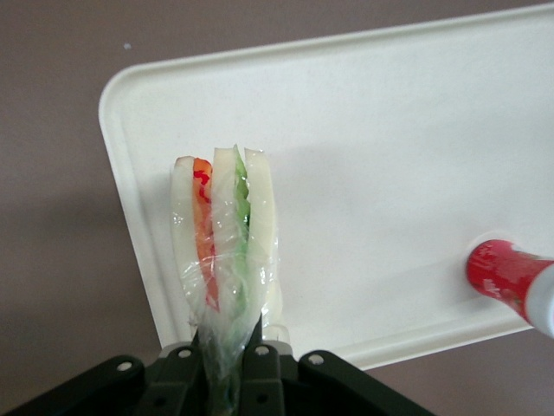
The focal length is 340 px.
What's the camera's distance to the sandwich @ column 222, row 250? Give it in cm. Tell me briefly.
Its depth is about 12.8 centimeters.
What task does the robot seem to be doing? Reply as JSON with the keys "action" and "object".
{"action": "picking up or placing", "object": "wrapped sandwich"}
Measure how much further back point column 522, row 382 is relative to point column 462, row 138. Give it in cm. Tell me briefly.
5.4 centimeters farther.
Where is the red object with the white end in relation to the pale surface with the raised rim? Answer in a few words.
At its edge, on the right
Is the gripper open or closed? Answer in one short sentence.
The gripper is closed on the end of a clear plastic wrapper.
